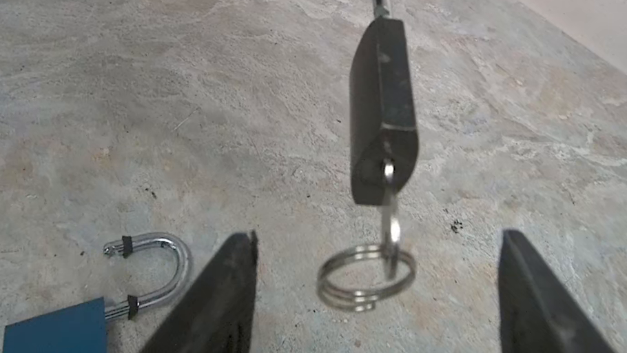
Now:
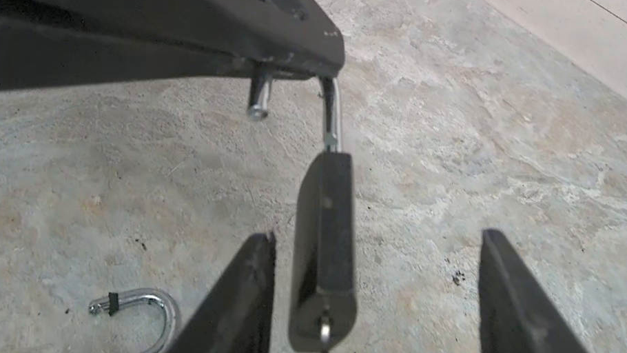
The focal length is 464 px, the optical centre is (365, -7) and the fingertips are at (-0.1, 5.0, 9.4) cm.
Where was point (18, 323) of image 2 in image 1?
[35, 263]
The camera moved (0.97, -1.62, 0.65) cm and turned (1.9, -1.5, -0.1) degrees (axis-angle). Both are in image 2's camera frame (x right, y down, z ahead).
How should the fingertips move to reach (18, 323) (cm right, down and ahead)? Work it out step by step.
Same point in image 1: (35, 263)
Lens distortion: small, but non-square pixels can throw off triangulation
Depth by eye ~ 22.9 cm
Right of the camera ~ -17.1 cm
Down from the camera ~ 15.1 cm
Offset = (right, down, depth) - fingertips = (-17.1, 15.1, 22.9) - (-0.1, 5.0, 9.4) = (-17.0, 10.1, 13.5) cm
Between the fingers? no
